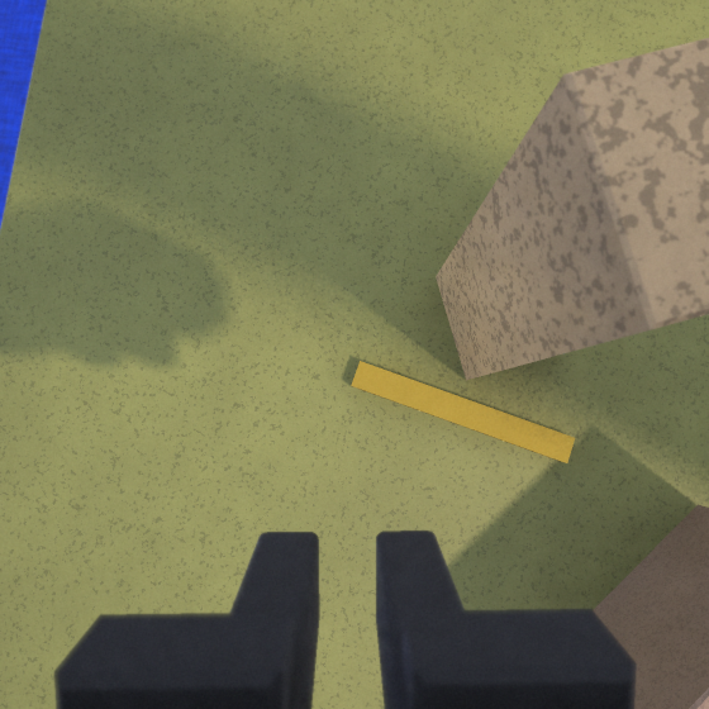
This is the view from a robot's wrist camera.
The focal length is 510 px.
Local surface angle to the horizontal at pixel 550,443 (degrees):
0°
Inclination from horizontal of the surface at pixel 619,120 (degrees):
0°
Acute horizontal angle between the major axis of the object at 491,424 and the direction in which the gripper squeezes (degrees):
20°
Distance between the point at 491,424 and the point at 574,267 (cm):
11cm
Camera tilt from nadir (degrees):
6°
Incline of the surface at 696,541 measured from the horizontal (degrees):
90°
